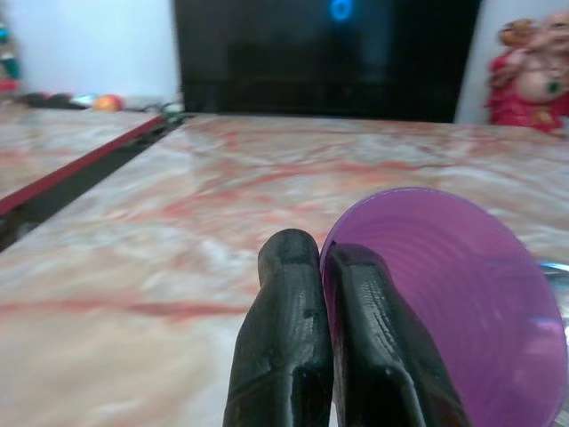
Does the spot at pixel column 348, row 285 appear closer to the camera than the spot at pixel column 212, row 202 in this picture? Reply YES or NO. YES
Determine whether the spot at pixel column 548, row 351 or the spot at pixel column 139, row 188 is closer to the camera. the spot at pixel column 548, row 351
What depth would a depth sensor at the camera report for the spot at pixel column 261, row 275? about 3.5 inches
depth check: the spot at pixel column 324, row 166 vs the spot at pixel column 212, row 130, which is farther the spot at pixel column 212, row 130
